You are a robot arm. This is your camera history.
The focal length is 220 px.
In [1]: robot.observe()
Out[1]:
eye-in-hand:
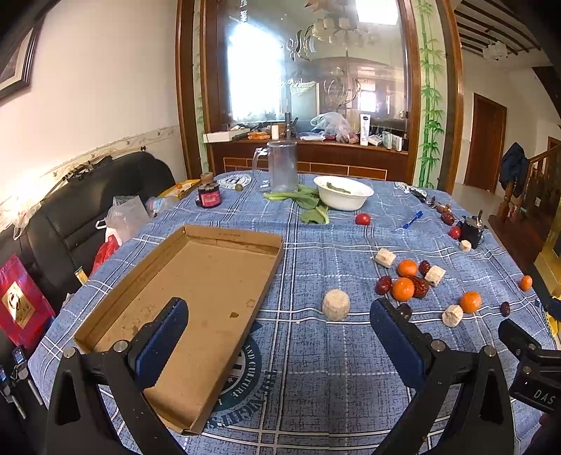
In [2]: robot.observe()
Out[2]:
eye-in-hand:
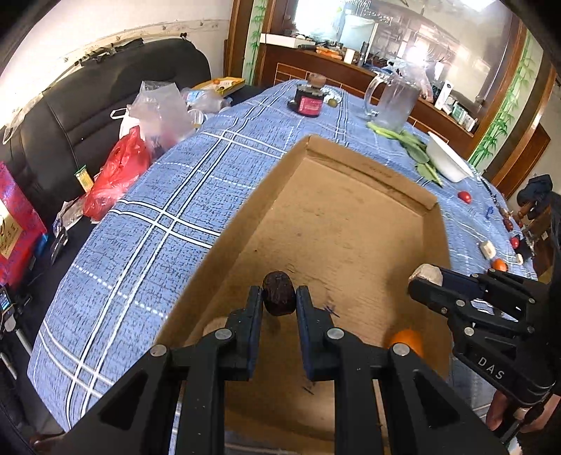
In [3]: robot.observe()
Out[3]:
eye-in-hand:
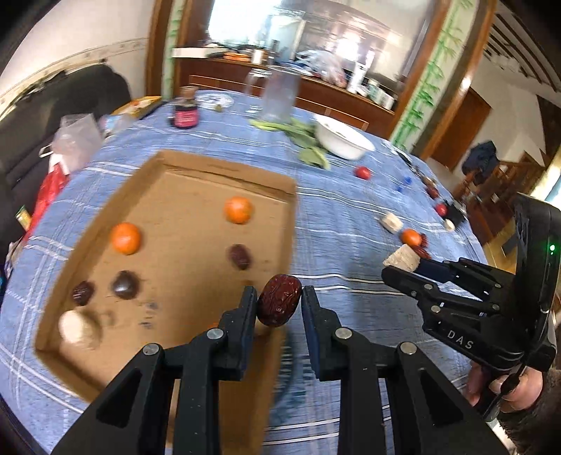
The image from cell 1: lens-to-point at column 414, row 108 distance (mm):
748
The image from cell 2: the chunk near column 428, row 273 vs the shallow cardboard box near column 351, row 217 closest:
chunk
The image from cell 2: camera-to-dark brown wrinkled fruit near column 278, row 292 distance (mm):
118
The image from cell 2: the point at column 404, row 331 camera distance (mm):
138
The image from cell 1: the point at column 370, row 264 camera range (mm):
333
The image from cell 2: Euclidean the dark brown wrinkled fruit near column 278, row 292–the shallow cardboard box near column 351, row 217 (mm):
146
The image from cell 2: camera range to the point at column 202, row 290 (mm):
137
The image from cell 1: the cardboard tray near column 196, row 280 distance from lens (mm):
310
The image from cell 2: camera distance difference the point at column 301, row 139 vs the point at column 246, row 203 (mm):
74
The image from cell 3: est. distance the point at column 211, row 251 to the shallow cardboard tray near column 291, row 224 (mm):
93
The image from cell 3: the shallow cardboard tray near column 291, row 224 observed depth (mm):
242
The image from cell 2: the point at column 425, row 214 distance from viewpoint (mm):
256
